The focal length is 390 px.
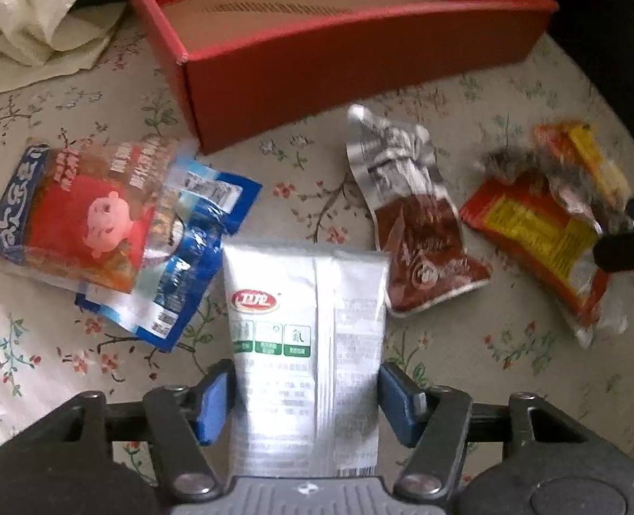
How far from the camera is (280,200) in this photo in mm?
180

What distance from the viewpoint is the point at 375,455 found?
0.122 m

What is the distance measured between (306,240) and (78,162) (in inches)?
4.51

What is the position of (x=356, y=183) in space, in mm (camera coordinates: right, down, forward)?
(19, -36, 183)

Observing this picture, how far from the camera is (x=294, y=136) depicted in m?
0.196

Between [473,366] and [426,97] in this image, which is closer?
[473,366]

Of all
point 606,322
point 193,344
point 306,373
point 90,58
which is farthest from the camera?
point 90,58

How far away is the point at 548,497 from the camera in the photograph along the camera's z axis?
48 mm

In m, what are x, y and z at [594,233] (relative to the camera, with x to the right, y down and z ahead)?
(0.144, -0.014, 0.164)

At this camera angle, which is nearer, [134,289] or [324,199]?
[134,289]

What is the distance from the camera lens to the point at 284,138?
195 mm

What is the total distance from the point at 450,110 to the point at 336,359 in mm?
175

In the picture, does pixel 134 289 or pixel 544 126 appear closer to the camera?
pixel 134 289

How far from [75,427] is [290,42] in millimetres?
165

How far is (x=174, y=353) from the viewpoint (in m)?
0.150

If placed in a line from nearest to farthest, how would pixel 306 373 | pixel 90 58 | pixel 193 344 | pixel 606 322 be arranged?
pixel 306 373, pixel 193 344, pixel 606 322, pixel 90 58

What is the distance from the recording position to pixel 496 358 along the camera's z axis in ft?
0.535

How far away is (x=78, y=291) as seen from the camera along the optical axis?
14.8 cm

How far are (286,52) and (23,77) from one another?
0.703ft

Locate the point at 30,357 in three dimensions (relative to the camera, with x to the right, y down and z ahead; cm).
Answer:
(-13.0, 4.4, 13.7)

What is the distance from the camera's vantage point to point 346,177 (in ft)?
0.619

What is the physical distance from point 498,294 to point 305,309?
0.106 m

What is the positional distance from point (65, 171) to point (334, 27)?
0.142 m
